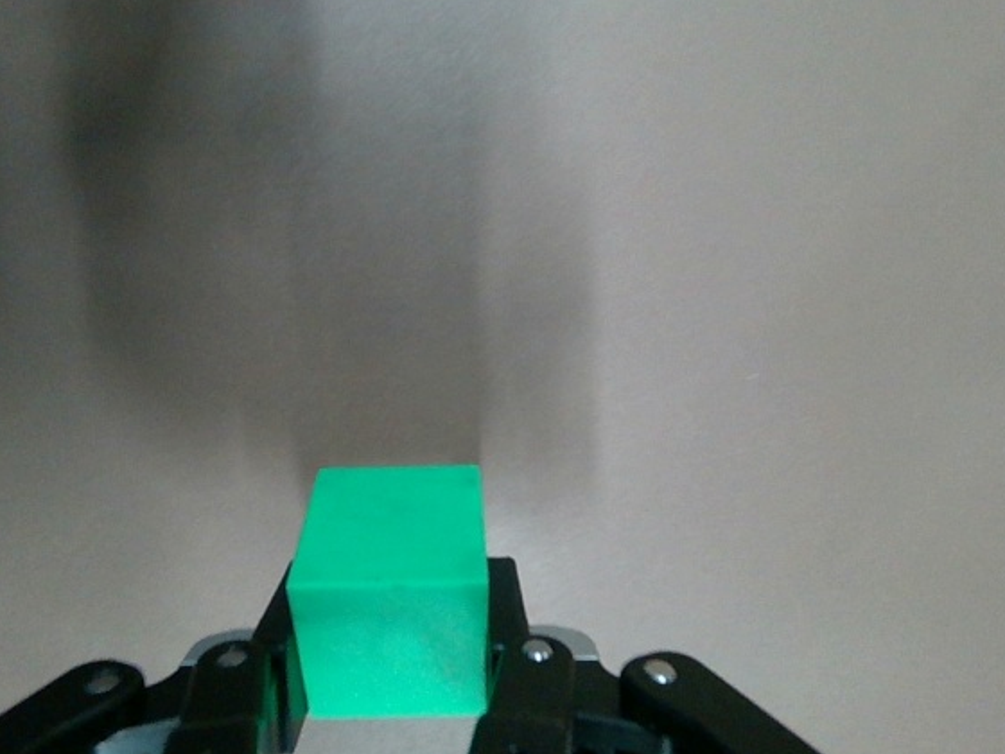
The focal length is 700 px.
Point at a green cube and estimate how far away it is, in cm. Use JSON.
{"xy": [390, 568], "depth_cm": 12.6}
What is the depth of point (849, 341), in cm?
20.0
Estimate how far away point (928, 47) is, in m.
0.20
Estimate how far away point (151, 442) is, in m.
0.19
